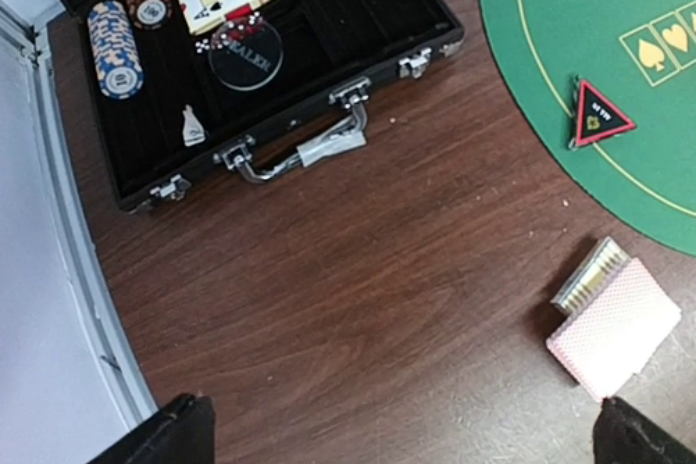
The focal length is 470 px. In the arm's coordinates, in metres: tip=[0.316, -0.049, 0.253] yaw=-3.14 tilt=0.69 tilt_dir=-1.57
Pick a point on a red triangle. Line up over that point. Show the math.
Red triangle: at (620, 124)
Going straight down, the gripper lands at: (400, 346)
Error right in the image ≈ 0.184 m
Error up in the image ≈ 0.172 m
Image right, in the arm's axes = (cos(yaw), sin(yaw)) = (cos(-3.14), sin(-3.14)) = (-1.000, -0.002)
Image up, in the arm's axes = (-sin(yaw), cos(yaw)) = (0.002, -1.000)
Move = error right × image right + error up × image up = 0.184 × (-1.000, -0.002) + 0.172 × (0.002, -1.000) = (-0.184, -0.172) m
Goal = tip + move = (0.316, -0.049) + (-0.184, -0.172) = (0.132, -0.221) m
Length of the move = √((-0.184)² + (-0.172)²) = 0.252 m
Lined up before moving (within 0.02 m)? 0.252 ≥ 0.02, so no
